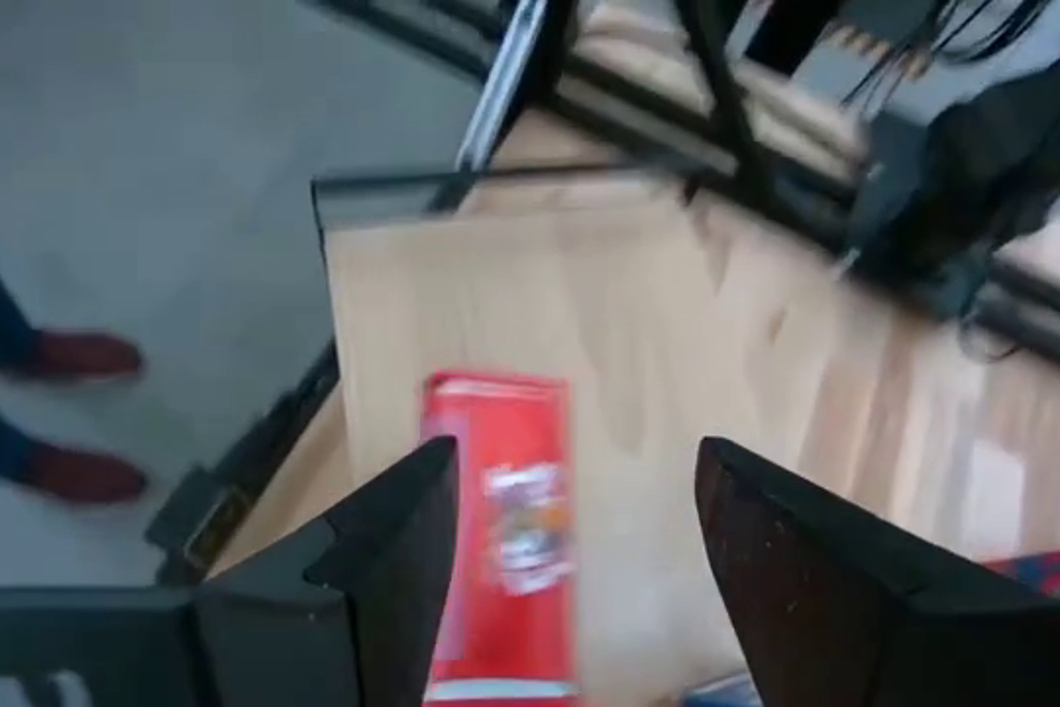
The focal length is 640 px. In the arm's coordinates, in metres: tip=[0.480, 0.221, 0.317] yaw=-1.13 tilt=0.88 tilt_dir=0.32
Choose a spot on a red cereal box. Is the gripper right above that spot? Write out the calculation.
Red cereal box: pixel (503, 658)
Going straight down, the gripper lands at: (532, 541)
Gap right in the image ~ -0.007 m
Gap up in the image ~ -0.027 m
Image right, in the arm's axes = (cos(yaw), sin(yaw)) = (cos(-1.13), sin(-1.13)) = (0.427, -0.904)
Image up, in the arm's axes = (-sin(yaw), cos(yaw)) = (0.904, 0.427)
Move = gap right * image right + gap up * image up = -0.007 * (0.427, -0.904) + (-0.027) * (0.904, 0.427) = (-0.027, -0.005) m
New position = tip + move = (0.480, 0.221) + (-0.027, -0.005) = (0.453, 0.216) m
Length of the move = sqrt((-0.027)**2 + (-0.005)**2) = 0.027 m
Lined up (within 0.02 m)? 0.027 >= 0.02, so no
